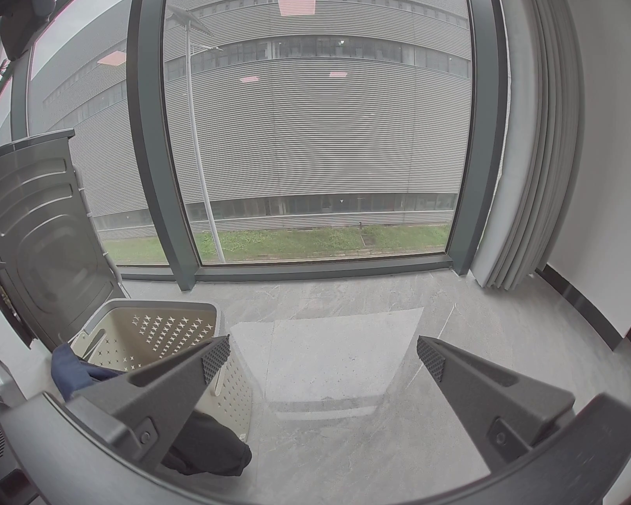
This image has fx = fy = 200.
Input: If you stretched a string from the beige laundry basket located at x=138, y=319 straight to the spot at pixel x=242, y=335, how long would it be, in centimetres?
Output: I get 38.9 cm.
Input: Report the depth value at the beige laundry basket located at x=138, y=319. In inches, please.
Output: Around 16.7 in.
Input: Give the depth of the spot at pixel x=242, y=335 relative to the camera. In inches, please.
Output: Roughly 29.0 in.
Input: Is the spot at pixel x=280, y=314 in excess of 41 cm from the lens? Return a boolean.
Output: true
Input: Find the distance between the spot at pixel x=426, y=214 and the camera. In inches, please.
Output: 37.8 in from the camera.
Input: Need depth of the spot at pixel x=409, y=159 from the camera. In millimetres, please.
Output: The spot at pixel x=409, y=159 sits about 813 mm away.
